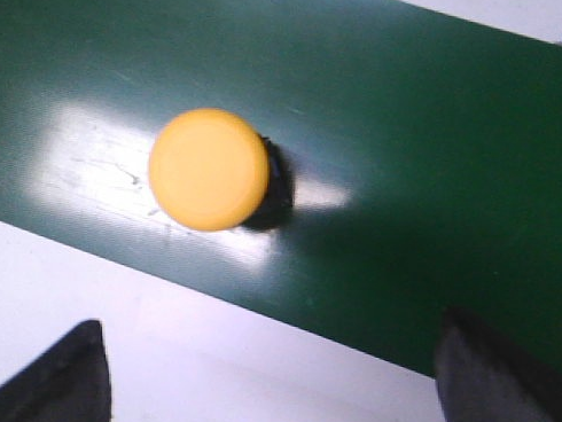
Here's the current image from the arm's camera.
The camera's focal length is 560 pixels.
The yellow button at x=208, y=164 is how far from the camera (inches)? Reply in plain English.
I'd say 5.0 in.
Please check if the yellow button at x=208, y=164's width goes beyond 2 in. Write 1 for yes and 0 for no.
0
